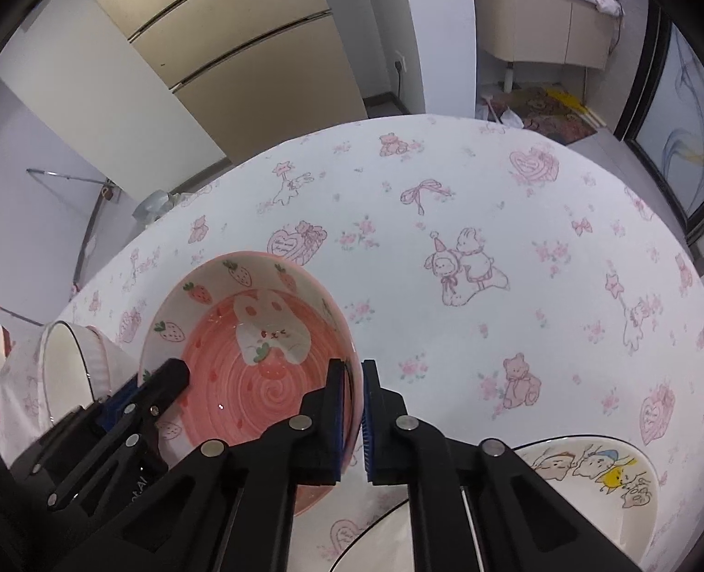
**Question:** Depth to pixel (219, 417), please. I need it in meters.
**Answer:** About 0.140 m.

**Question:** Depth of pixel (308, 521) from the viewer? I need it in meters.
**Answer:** About 0.122 m.

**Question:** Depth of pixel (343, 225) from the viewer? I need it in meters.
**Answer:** About 0.190 m.

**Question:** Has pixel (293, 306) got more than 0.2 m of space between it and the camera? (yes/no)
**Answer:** No.

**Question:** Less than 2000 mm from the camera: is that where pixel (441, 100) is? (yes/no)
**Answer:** Yes.

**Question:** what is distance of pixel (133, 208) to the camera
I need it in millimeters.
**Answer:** About 1672 mm.

